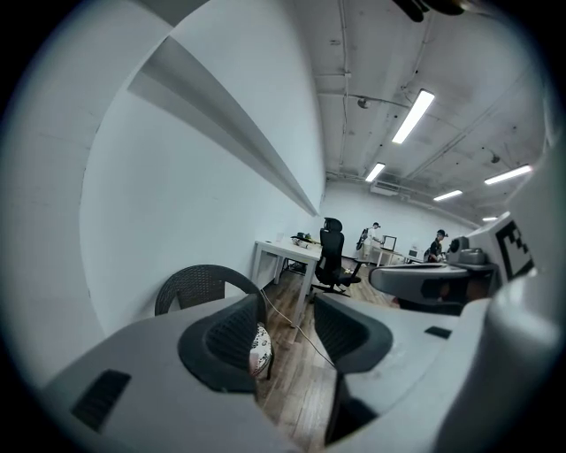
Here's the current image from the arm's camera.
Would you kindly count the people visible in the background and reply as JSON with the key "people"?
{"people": 2}
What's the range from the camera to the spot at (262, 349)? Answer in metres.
0.47 m
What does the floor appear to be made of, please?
Wood or wood-look planks
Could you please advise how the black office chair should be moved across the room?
Hold it by its backrest and roll it slowly, keeping it clear of the cable on the floor.
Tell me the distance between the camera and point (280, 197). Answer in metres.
1.63 m
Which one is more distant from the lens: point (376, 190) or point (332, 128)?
Point (376, 190)
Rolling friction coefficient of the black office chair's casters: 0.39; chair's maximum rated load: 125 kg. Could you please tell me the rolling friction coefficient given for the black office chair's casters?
The rolling friction coefficient given for the casters is 0.39.
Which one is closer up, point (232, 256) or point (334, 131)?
Point (232, 256)
